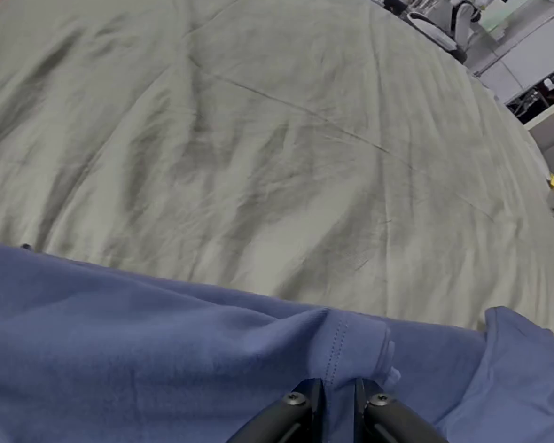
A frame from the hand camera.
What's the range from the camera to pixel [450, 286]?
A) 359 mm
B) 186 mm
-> B) 186 mm
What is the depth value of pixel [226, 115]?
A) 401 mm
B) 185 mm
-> B) 185 mm
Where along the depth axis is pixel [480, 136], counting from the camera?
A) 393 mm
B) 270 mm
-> A) 393 mm
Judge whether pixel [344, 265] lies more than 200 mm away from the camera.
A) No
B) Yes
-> A) No
